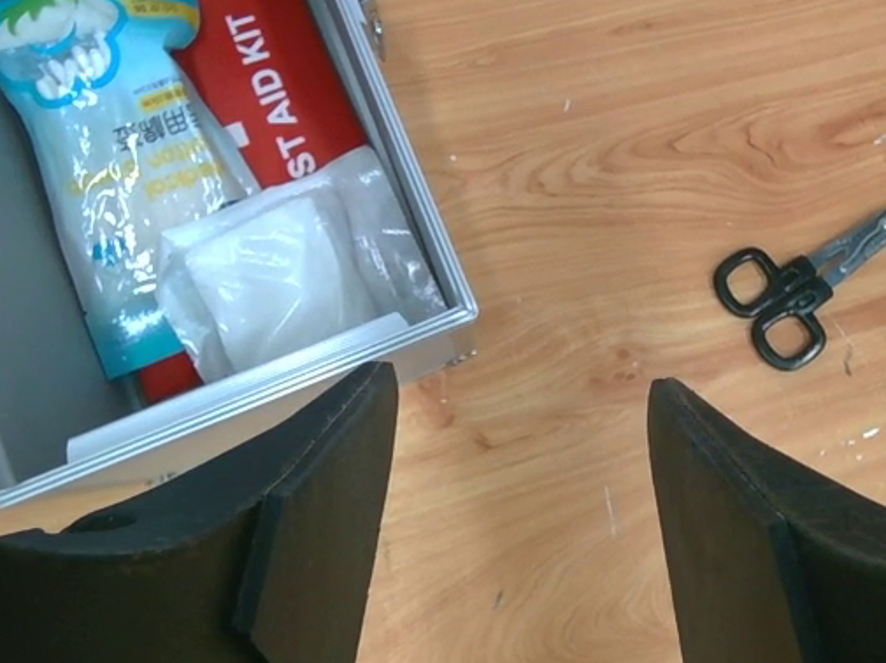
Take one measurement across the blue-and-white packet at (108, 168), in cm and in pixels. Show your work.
Real span ≈ 7.5 cm
Edge pixels: (46, 192), (215, 128)
Span in pixels = √((215 - 46)² + (192 - 128)²) = 181 px
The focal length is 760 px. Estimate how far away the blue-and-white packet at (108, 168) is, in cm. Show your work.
Depth = focal length · real span / span in pixels = 760 · 7.5 / 181 = 31.5 cm
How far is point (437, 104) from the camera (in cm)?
38.2
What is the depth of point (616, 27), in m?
0.40
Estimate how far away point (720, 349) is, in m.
0.37
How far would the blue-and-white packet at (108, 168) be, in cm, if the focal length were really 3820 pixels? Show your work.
Depth = focal length · real span / span in pixels = 3820 · 7.5 / 181 = 158.3 cm
